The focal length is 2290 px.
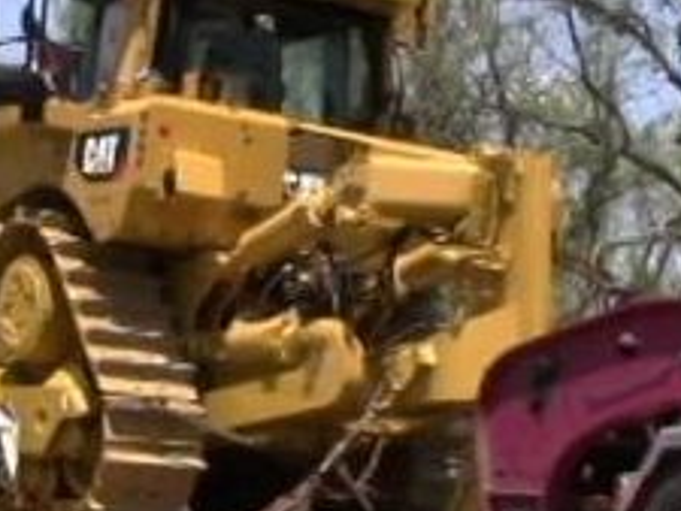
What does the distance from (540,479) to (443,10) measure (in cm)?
1563

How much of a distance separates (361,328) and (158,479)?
1480mm

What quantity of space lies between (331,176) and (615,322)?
11.5 ft

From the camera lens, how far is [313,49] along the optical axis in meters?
14.7

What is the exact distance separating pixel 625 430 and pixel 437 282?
236 centimetres

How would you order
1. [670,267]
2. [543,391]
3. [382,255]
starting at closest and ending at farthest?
[543,391] < [382,255] < [670,267]

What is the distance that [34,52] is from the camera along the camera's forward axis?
14741 millimetres

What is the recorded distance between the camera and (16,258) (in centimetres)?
1442

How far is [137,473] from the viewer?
13.0 metres

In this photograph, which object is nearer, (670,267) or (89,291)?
(89,291)

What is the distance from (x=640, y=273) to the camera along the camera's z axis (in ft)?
97.3

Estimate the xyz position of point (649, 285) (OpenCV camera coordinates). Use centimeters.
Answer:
(386, 38, 2869)

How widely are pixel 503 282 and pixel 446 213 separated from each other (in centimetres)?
53

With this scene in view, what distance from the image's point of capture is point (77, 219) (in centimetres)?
1422

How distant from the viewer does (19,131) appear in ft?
48.7

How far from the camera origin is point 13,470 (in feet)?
44.8

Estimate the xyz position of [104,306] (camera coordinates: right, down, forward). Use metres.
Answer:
(-1.41, 0.31, 13.65)

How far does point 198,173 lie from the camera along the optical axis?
13.3 metres

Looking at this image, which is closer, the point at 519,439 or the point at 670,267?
the point at 519,439

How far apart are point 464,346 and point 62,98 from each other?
3.46 meters

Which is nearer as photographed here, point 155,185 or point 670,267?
point 155,185

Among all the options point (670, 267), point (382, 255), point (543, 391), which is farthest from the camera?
point (670, 267)

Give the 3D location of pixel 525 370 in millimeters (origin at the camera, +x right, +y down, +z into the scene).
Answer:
(907, 565, 11245)
